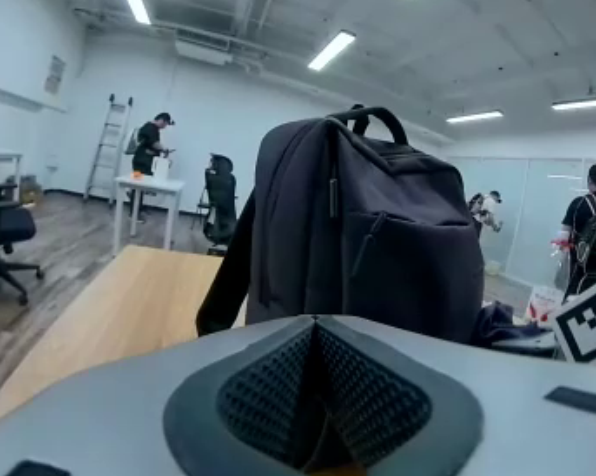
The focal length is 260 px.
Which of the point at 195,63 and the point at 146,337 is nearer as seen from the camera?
the point at 146,337

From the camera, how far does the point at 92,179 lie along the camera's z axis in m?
3.74

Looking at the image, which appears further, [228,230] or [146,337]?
[228,230]

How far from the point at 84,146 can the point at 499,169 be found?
787.1 cm

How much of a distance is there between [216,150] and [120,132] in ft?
5.47

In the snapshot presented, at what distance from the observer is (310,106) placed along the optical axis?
14.894ft

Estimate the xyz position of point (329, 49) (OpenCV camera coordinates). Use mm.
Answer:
(379, -2353, 2749)

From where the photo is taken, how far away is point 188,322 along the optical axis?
521 mm

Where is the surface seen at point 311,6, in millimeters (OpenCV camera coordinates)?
(164, -3257, 2830)

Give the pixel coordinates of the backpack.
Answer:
[357, 233]

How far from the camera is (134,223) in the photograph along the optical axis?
290.7cm

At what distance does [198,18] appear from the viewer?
3.23 metres

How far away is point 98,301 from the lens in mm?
486

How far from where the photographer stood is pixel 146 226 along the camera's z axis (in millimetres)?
3342

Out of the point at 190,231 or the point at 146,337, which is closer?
the point at 146,337

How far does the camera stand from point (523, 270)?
158.24 inches

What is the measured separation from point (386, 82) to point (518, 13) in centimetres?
288.0

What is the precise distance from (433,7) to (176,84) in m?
4.17
